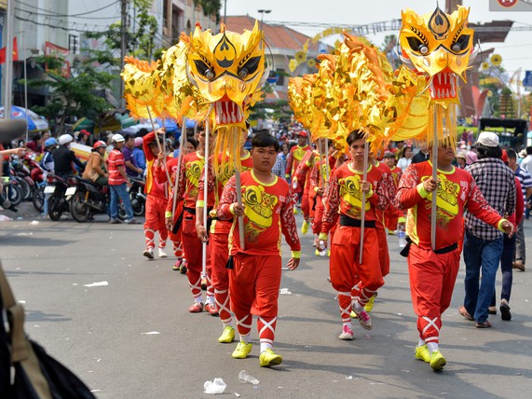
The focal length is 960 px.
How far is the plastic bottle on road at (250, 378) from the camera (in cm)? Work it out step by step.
Opposite edges: (239, 372), (258, 384)
True span ≈ 16.1 cm
Apparent span = sqrt((258 - 239)^2 + (384 - 372)^2) = 22 px
Depth = focal length * true span / apparent span = 960 * 16.1 / 22 = 702.5 cm
